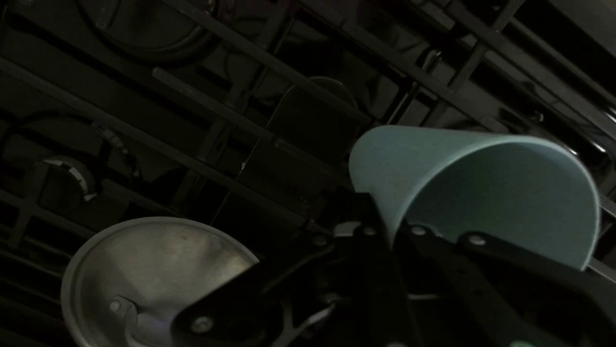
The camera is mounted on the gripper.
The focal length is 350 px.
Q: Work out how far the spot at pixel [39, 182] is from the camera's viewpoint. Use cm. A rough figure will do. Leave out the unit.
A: 30
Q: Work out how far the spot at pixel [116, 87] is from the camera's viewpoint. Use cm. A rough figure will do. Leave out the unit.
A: 31
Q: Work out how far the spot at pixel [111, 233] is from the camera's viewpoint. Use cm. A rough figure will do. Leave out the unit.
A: 30
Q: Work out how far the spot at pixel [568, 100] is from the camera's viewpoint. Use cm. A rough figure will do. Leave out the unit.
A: 29
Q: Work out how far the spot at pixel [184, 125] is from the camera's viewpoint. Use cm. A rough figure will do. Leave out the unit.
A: 32
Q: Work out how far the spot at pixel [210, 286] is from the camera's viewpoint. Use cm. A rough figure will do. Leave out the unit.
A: 32
